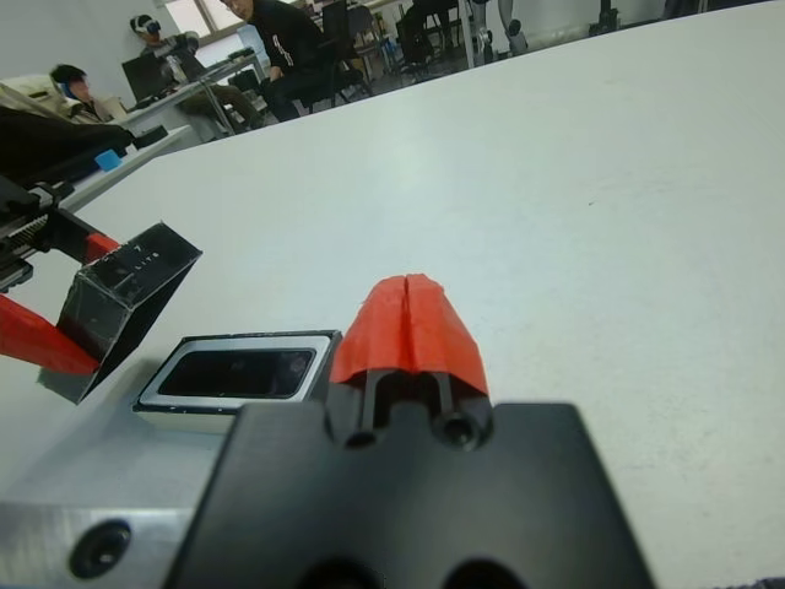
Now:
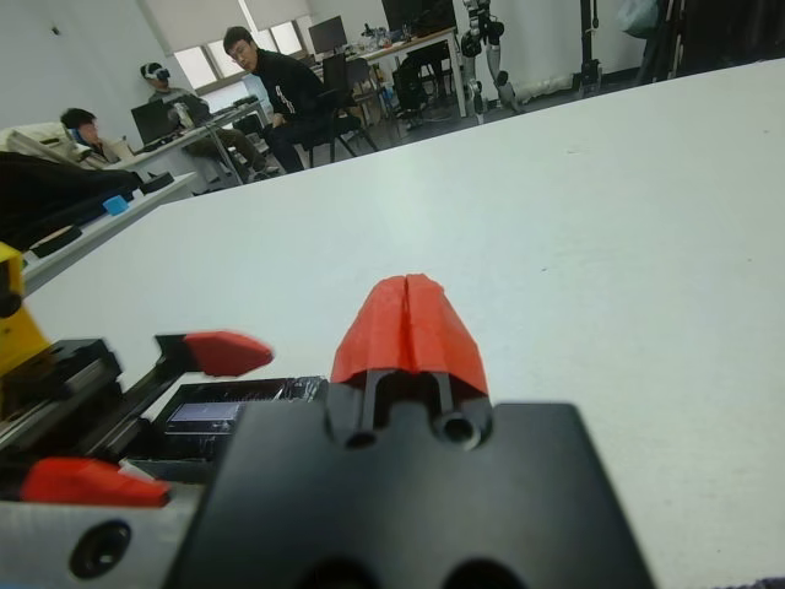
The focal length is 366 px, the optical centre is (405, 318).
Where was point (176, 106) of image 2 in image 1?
[168, 59]
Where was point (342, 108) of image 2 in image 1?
[343, 60]
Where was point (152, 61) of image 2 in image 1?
[142, 14]
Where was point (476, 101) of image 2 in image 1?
[486, 52]
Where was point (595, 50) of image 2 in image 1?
[614, 1]
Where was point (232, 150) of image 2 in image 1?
[228, 108]
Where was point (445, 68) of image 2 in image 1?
[453, 18]
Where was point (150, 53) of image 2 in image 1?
[140, 6]
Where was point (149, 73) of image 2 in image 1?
[138, 26]
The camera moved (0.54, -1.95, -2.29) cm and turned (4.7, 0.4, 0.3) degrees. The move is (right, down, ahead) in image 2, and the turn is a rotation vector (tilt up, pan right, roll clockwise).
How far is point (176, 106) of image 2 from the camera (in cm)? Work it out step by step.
Match in image 1: (168, 59)
Lens distortion: small
Without the rotation = (168, 59) rotated by (-4.7, -0.4, -0.3) degrees = (176, 102)
Shift in y = 102 - 106 = -4 px, too small to triangulate
Depth by eye ~ 204.1 cm
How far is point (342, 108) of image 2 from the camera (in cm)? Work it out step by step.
Match in image 1: (343, 60)
Lens distortion: small
Without the rotation = (343, 60) rotated by (-4.7, -0.4, -0.3) degrees = (342, 103)
Shift in y = 103 - 108 = -5 px, too small to triangulate
Depth by eye ~ 208.9 cm
